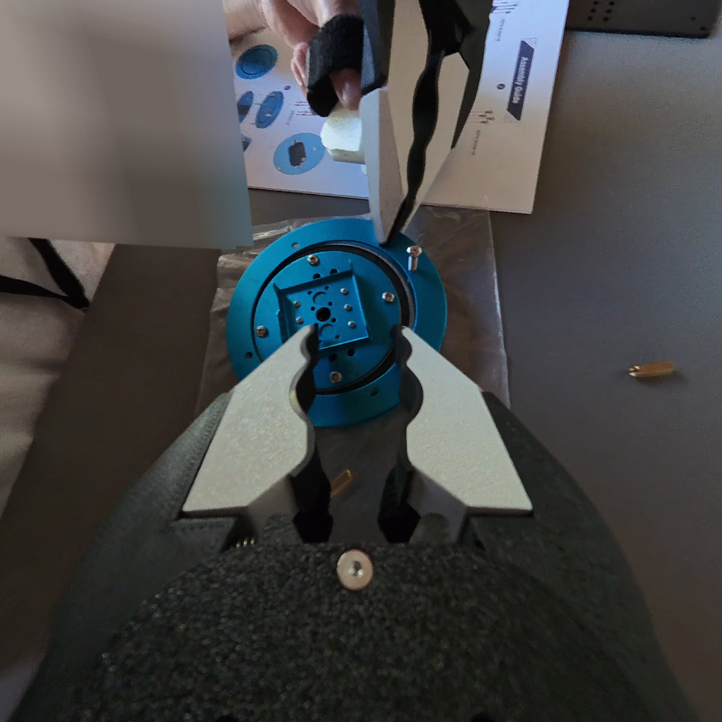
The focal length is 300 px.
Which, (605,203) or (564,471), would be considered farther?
(605,203)

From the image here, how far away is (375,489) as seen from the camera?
15.3 cm

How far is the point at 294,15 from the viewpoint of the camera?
0.181m

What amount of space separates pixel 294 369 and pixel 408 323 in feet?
0.246

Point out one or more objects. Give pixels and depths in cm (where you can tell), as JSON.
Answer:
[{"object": "brass standoff", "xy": [651, 369], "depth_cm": 14.3}, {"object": "long silver screw", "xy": [413, 258], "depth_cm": 15.6}, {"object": "dark box", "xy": [644, 15], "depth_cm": 20.6}, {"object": "round blue metal disc assembly", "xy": [425, 312], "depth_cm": 15.5}, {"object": "clear plastic bag", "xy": [461, 351]}, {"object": "printed instruction sheet", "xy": [508, 156], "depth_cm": 19.5}]

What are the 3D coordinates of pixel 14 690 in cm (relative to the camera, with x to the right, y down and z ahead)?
(-17.5, 16.7, 15.3)

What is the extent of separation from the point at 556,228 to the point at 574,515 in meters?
0.173

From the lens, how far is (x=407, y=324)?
157 mm

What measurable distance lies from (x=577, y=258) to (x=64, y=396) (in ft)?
1.075

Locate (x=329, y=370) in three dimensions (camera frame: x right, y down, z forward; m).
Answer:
(-0.016, 0.005, 0.154)

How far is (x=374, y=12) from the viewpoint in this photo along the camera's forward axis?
4.81 inches

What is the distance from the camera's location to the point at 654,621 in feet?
0.400

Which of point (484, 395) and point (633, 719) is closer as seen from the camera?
point (633, 719)

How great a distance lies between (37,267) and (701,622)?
393mm

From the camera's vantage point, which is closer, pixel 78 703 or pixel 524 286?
pixel 78 703

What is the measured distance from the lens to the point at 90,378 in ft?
0.657

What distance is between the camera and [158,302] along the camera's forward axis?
0.209 m

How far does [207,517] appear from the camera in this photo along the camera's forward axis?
2.43 inches
